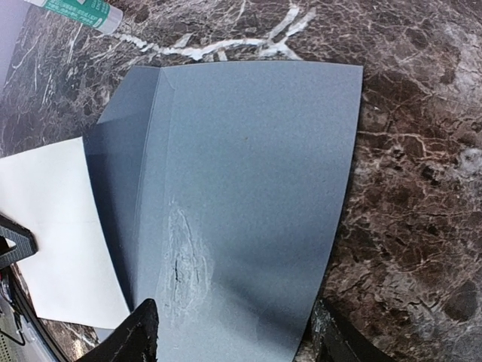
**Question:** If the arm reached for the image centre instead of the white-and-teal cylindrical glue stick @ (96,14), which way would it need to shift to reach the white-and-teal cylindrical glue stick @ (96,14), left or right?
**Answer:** left

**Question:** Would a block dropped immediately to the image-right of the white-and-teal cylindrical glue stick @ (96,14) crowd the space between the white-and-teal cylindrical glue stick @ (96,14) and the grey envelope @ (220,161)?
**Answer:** yes

